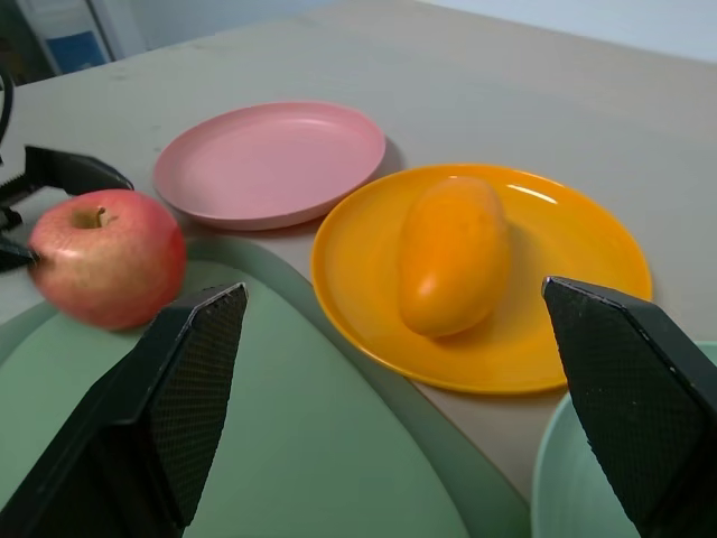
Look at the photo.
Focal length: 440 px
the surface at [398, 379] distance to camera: 22 cm
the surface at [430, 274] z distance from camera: 22 cm
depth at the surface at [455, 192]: 25 cm
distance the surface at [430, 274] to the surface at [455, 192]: 6 cm
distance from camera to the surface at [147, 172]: 41 cm
